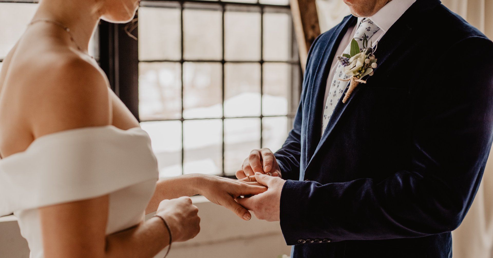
Input: Which lies at a shorter distance from the camera: the delicate necklace near 65,29 or the floral patterned tie near 339,74?
[A] the delicate necklace
[B] the floral patterned tie
Output: A
Input: What's the distance to the thin bracelet near 168,232 from the camera position?
[A] 53.3 inches
[B] 36.2 inches
Output: B
Input: Please estimate the real-world length of the thin bracelet near 168,232, taking its longest visible dimension.
[A] 2.7 inches
[B] 4.4 inches
[C] 11.6 inches
[D] 7.2 inches
Output: A
